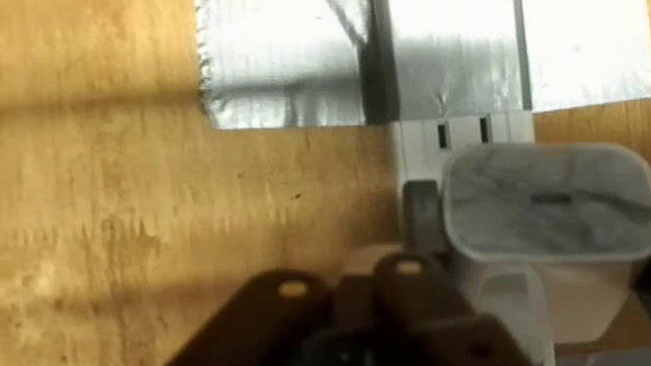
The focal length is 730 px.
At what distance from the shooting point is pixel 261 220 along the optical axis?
26.0 cm

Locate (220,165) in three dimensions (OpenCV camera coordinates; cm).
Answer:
(-3.6, -0.6, 26.0)

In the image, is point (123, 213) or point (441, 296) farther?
point (123, 213)

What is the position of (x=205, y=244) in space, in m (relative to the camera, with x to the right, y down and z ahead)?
(-0.041, 0.022, 0.261)

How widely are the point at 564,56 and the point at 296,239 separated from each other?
114 mm

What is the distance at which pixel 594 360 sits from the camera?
0.249 m

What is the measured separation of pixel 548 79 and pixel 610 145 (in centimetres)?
11.1

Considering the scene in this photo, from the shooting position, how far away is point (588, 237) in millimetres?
134

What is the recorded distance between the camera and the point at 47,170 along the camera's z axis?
0.265 m

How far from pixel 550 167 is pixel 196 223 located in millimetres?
149

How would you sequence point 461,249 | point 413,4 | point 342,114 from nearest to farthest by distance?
point 461,249 < point 413,4 < point 342,114

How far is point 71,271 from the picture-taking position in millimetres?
266

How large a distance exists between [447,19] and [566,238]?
107 millimetres

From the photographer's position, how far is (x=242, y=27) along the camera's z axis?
0.257m

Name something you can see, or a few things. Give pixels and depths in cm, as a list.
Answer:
- white charging adaptor (555, 201): 14.0 cm

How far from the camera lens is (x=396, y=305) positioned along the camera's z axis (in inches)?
4.44

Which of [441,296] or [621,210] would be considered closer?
[441,296]

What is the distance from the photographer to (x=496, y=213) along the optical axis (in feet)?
0.459
